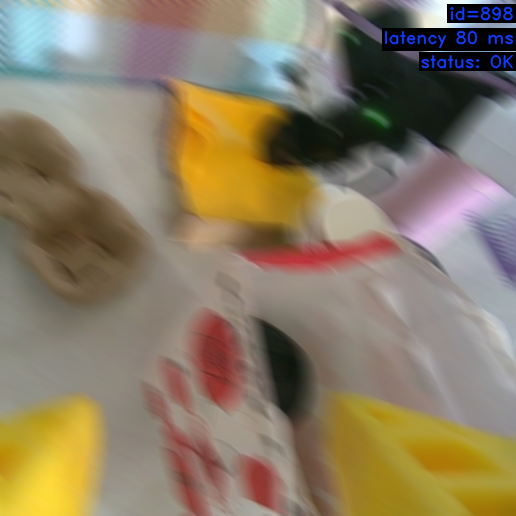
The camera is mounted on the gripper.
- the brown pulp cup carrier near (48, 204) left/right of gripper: left
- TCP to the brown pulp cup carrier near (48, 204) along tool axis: 31 cm
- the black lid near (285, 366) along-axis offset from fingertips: 18 cm
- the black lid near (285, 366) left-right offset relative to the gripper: 6 cm right
